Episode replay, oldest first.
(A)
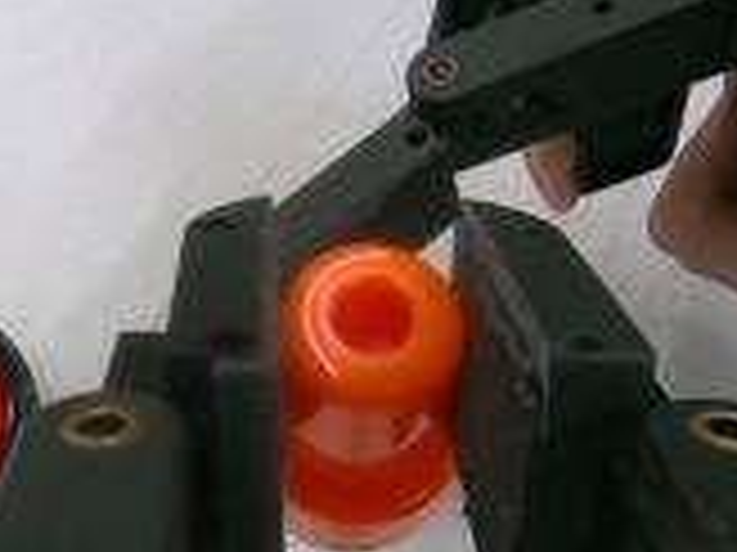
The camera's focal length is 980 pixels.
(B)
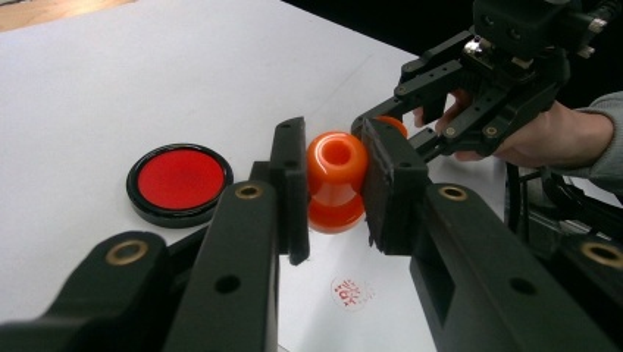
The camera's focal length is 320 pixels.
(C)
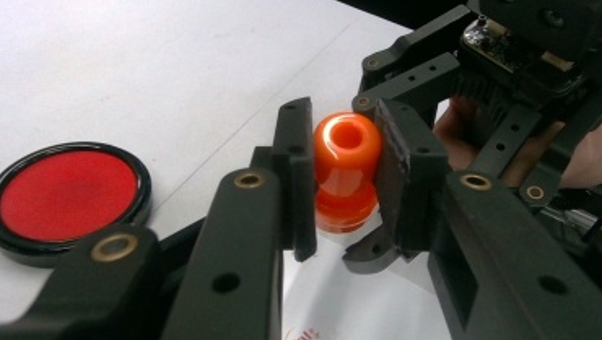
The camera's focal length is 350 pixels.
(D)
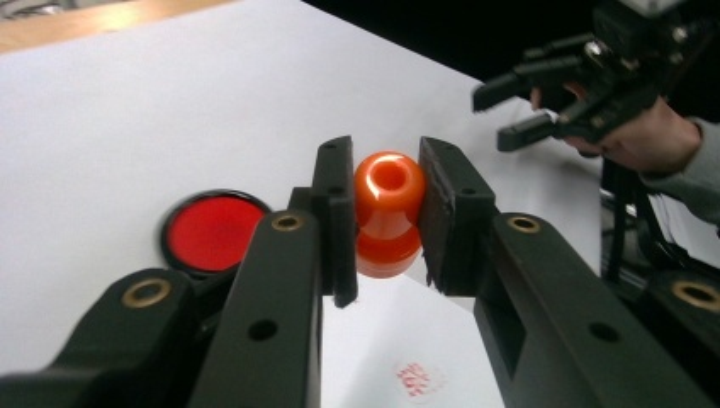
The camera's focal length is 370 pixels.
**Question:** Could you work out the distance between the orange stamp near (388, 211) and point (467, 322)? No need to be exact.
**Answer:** 6 inches

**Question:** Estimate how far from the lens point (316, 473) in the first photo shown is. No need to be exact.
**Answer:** 4 inches

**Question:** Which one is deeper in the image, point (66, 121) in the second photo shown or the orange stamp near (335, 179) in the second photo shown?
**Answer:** Point (66, 121) in the second photo shown

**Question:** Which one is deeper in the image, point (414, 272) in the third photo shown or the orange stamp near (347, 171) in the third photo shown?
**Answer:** Point (414, 272) in the third photo shown

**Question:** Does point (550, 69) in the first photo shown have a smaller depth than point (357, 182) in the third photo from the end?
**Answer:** No

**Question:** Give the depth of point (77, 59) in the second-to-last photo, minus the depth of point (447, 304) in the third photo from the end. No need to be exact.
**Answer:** 8 inches

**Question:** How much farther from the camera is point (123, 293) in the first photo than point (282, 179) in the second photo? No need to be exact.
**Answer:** 6 inches

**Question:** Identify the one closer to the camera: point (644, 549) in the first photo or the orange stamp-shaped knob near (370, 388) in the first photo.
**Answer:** Point (644, 549) in the first photo

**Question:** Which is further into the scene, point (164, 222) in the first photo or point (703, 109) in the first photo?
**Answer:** Point (703, 109) in the first photo

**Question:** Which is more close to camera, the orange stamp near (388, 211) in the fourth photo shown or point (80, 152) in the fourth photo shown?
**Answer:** The orange stamp near (388, 211) in the fourth photo shown

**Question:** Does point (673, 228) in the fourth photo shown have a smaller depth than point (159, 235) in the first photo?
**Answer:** No

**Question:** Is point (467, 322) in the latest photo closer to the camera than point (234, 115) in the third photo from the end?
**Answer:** Yes

